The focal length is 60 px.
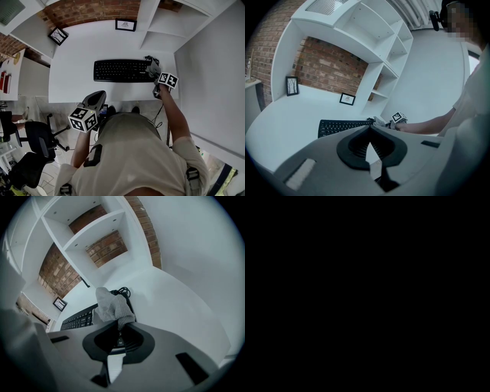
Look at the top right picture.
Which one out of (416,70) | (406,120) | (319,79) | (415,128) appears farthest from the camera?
(416,70)

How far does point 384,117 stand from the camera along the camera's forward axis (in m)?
0.915

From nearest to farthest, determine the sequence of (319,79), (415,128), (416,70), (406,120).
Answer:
(415,128) < (406,120) < (319,79) < (416,70)

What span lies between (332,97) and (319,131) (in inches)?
15.53

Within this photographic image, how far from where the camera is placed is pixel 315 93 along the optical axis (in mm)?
430

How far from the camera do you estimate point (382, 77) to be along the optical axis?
0.759 metres

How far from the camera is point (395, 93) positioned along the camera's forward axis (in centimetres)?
84.0

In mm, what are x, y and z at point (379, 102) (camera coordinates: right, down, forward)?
(134, 69, 722)

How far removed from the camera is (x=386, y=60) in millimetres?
415

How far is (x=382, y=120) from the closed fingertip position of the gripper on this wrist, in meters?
0.562

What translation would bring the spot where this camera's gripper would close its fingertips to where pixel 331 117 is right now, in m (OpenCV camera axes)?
(-0.261, 0.084, 0.235)

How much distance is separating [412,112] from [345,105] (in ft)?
2.675

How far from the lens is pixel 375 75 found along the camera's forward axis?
0.460 metres

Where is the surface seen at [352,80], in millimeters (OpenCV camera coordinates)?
(-192, -204, 654)

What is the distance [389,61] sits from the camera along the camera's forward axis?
0.699 meters

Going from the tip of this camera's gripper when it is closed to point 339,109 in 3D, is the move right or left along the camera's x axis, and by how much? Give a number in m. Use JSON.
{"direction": "left", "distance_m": 0.263}

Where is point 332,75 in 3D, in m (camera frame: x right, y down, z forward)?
(-0.376, -0.223, 0.524)

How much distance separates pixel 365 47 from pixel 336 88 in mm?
497

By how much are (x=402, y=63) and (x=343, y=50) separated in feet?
2.166

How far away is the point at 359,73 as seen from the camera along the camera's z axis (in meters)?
0.663

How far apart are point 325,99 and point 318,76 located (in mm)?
244

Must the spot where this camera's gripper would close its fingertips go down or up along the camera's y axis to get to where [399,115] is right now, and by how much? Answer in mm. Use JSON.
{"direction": "down", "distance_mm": 63}

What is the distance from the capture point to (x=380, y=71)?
0.437 meters

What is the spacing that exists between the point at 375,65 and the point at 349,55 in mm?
307

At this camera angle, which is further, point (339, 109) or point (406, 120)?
point (339, 109)

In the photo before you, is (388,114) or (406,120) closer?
(406,120)

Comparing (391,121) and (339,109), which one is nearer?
(391,121)
